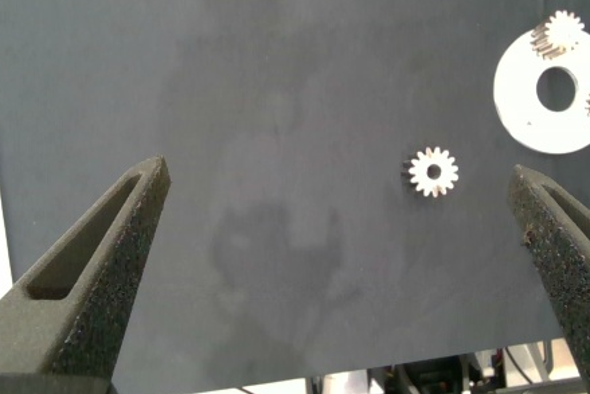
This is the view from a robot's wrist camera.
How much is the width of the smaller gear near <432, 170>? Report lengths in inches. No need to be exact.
About 2 in across.
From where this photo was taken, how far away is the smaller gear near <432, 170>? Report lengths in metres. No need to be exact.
The depth is 0.45 m.
